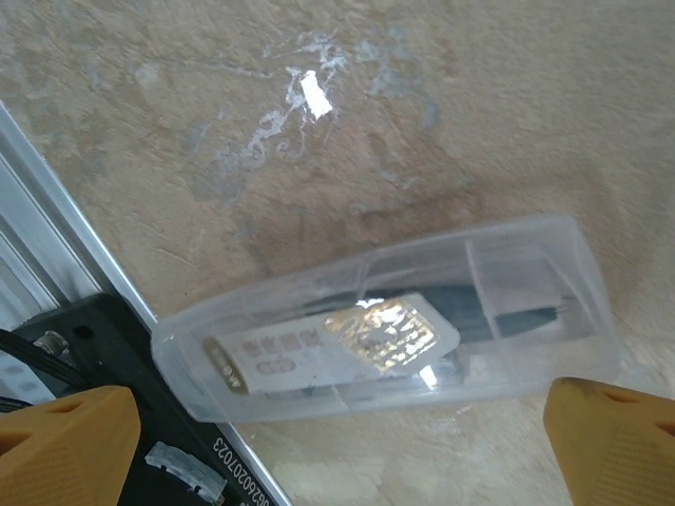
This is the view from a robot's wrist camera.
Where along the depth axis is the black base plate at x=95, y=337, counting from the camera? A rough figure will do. Approximately 0.16m.
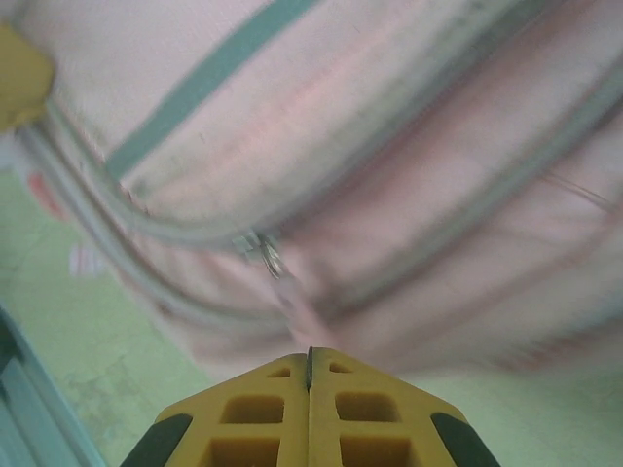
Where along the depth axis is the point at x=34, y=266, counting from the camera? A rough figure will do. Approximately 0.32m.
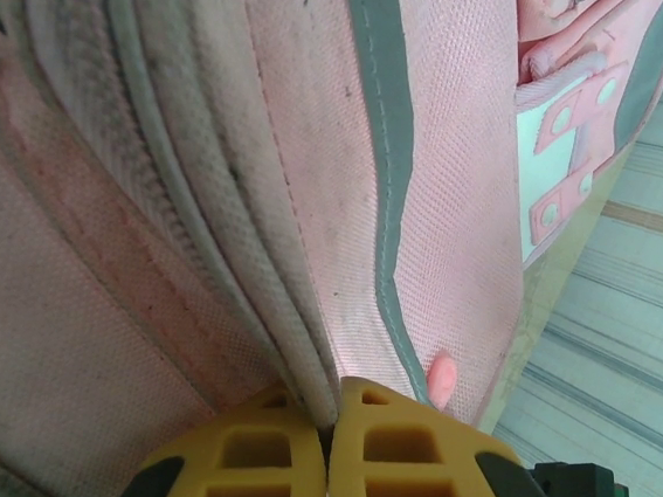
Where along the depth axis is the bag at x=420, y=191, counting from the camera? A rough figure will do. Approximately 0.14m.
